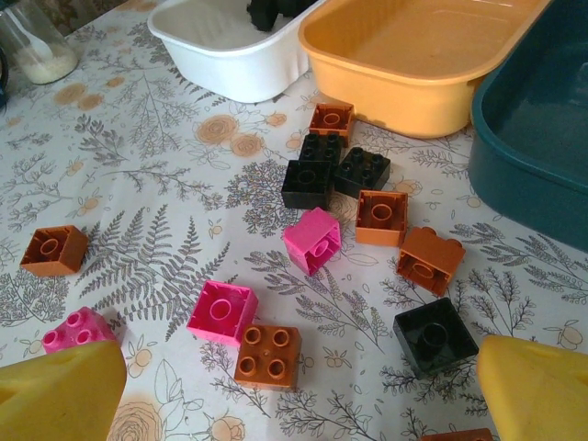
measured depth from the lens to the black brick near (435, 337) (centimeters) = 18.6
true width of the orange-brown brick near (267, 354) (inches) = 1.3
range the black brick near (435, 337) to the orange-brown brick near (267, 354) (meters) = 0.089
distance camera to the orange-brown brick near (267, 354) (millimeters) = 196
